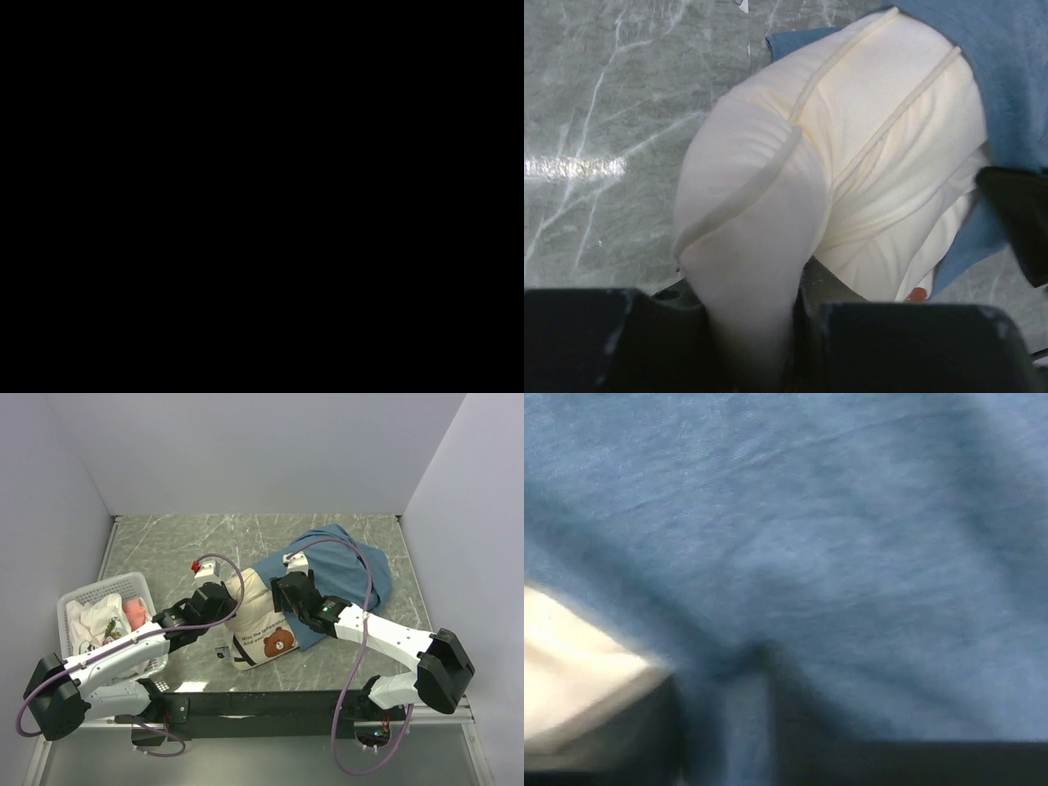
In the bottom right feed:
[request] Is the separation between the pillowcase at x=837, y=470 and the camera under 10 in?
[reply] yes
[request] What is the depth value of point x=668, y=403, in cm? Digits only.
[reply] 10.2
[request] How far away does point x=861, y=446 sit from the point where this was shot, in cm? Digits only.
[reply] 11.3
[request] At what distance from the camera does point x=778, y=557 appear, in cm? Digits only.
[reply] 11.0
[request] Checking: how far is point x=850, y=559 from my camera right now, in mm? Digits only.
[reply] 114
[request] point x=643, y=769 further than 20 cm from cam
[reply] no
